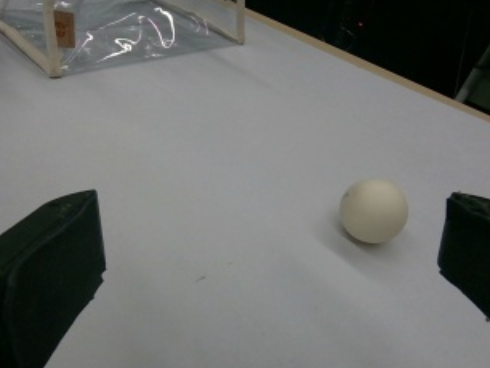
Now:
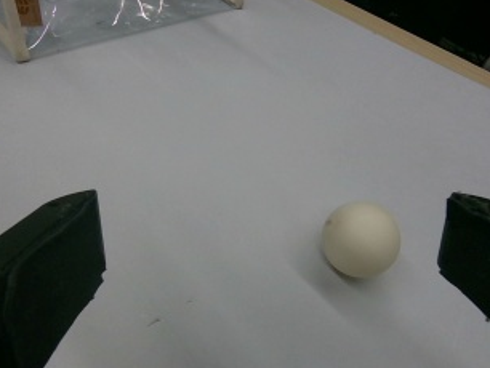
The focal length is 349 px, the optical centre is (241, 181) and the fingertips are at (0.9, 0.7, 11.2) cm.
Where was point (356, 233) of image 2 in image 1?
[372, 199]
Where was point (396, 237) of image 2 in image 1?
[404, 205]
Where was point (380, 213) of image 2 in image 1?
[390, 185]
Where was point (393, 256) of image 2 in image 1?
[403, 220]
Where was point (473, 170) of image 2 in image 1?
[455, 168]
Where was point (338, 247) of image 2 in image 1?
[356, 213]
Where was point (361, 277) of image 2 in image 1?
[375, 243]
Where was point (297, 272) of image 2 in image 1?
[318, 241]
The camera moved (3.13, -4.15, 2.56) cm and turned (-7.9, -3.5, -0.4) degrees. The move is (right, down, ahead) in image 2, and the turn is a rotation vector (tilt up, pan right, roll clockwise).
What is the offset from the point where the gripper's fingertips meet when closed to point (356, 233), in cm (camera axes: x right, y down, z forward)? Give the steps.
Match in image 1: (372, 199)
Lens distortion: small
Corrected for the turn = (372, 199) rotated by (7.9, 3.5, 0.4) degrees = (397, 152)
Shift in y = 152 − 233 = -81 px
Pixels from centre = 152 − 181 = -29 px
Depth = (focal length × move down − pixels from centre × move ahead) ÷ shift = (349 × (-4.15) − (-29) × 2.56) ÷ (-81) = (-1448.35 − (-74.24)) ÷ (-81) = -1374.11 ÷ (-81) = 17.0 cm
Right of the camera = (x − centre x) × depth ÷ focal length = (356 − 241) × 17.0 ÷ 349 = 5.6 cm
Down from the camera = (y − centre y) × depth ÷ focal length = (233 − 181) × 17.0 ÷ 349 = 2.5 cm
From the fingertips = (right, down, depth) − fingertips = (5.6, 2.5, 17.0) − (0.9, 0.7, 11.2) = (4.7, 1.8, 5.8) cm
Would the fingertips close on that exact spot? no
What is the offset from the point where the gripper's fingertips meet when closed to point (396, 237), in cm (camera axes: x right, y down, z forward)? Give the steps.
Match in image 1: (404, 205)
Lens distortion: small
Corrected for the turn = (404, 205) rotated by (7.9, 3.5, 0.4) degrees = (431, 158)
Shift in y = 158 − 237 = -79 px
Pixels from centre = 158 − 181 = -23 px
Depth = (focal length × move down − pixels from centre × move ahead) ÷ shift = (349 × (-4.15) − (-23) × 2.56) ÷ (-79) = (-1448.35 − (-58.88)) ÷ (-79) = -1389.47 ÷ (-79) = 17.6 cm
Right of the camera = (x − centre x) × depth ÷ focal length = (396 − 241) × 17.6 ÷ 349 = 7.8 cm
Down from the camera = (y − centre y) × depth ÷ focal length = (237 − 181) × 17.6 ÷ 349 = 2.8 cm
From the fingertips = (right, down, depth) − fingertips = (7.8, 2.8, 17.6) − (0.9, 0.7, 11.2) = (6.9, 2.1, 6.4) cm
Would the fingertips close on that exact spot? no
